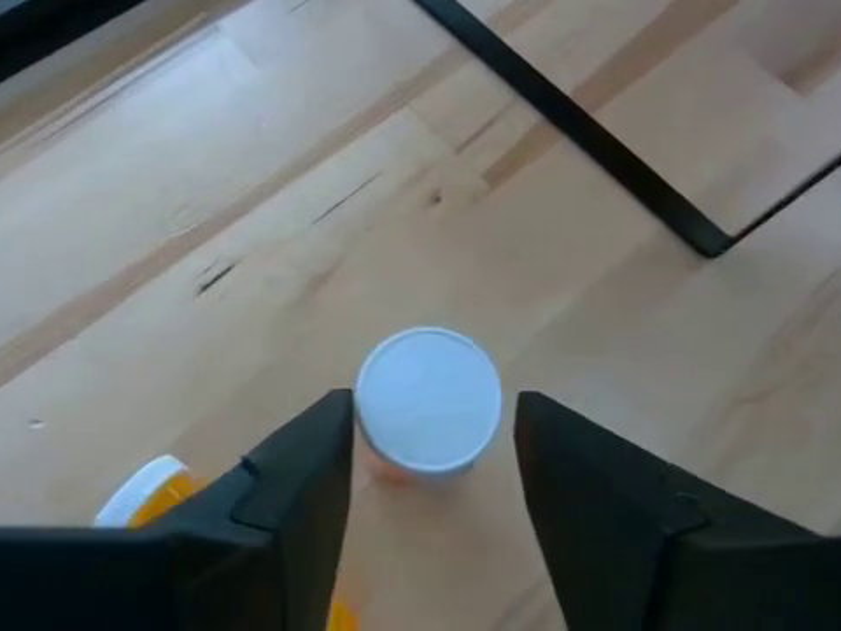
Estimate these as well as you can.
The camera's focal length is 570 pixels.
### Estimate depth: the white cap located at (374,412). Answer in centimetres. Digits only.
9.6

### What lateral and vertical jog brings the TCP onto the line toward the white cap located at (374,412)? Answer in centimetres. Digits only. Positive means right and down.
-1.3, -0.8

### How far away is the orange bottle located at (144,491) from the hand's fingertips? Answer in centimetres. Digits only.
7.5

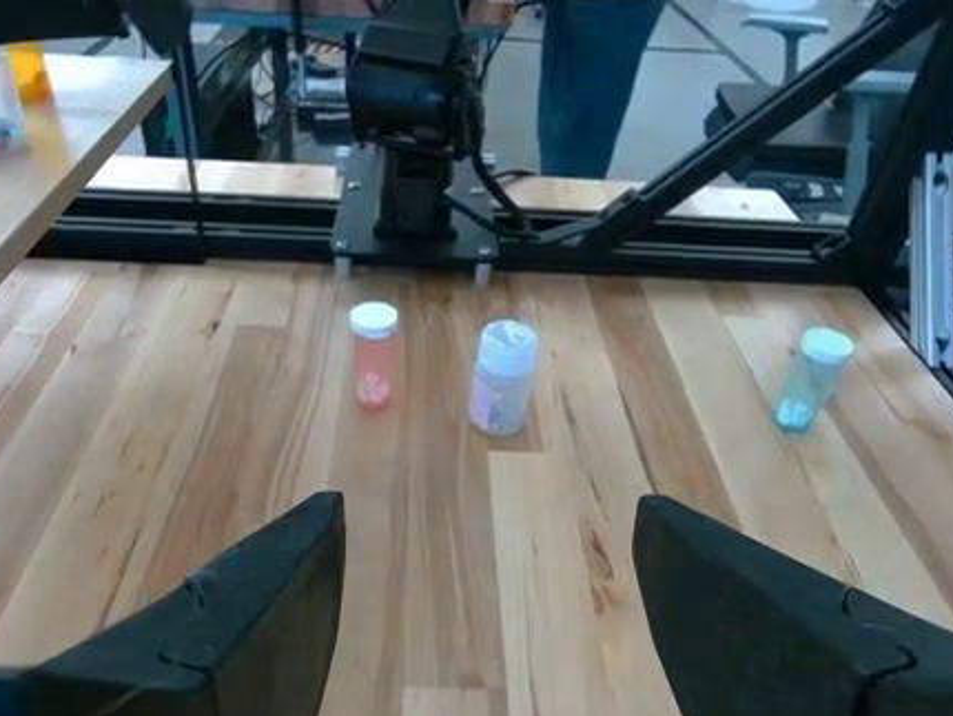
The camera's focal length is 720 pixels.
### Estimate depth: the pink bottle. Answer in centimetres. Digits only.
40.3

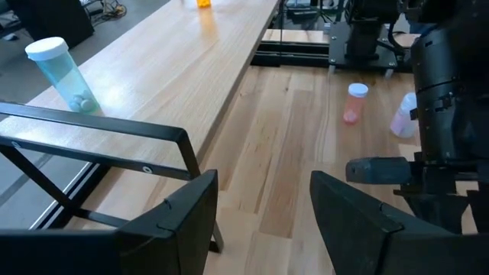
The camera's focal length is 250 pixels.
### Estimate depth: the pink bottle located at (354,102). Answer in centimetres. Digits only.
36.8

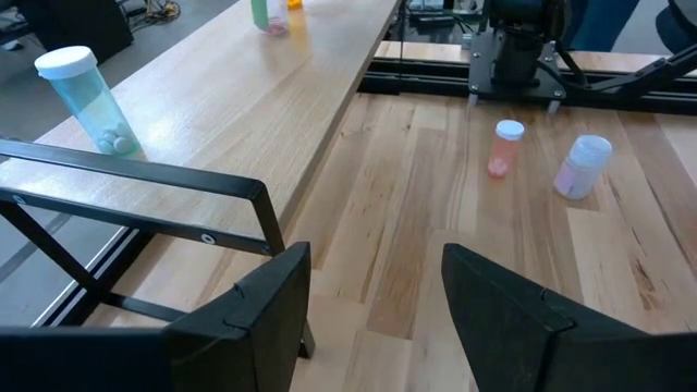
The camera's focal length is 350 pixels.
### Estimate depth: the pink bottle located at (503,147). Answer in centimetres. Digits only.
36.8

